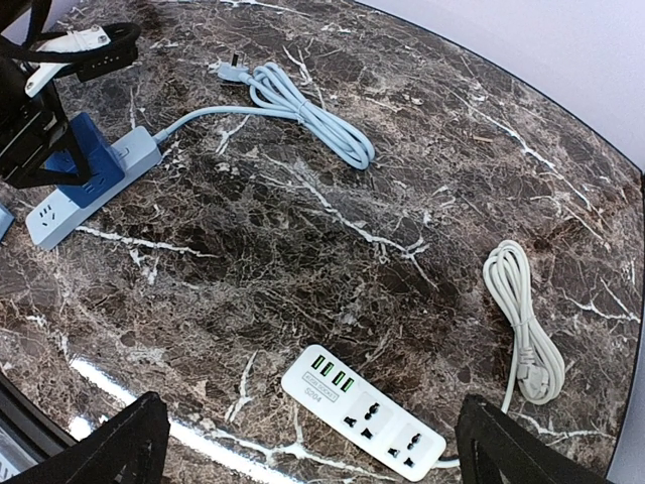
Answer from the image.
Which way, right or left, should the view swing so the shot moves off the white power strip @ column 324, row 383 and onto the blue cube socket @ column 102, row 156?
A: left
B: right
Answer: A
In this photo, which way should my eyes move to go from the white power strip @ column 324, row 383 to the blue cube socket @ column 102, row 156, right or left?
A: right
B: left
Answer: B
